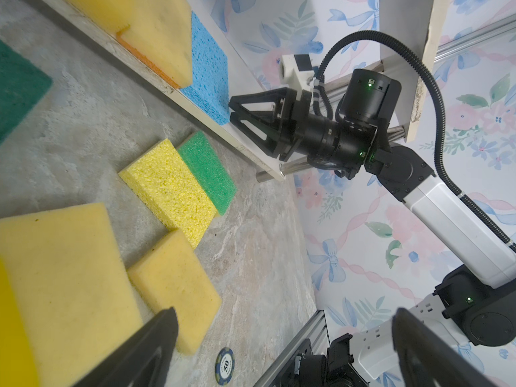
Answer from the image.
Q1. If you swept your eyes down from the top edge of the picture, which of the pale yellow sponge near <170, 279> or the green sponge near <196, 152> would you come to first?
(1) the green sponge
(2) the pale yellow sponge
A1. (1)

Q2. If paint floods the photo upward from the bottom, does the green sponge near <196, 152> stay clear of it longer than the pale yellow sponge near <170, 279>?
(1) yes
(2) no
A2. (1)

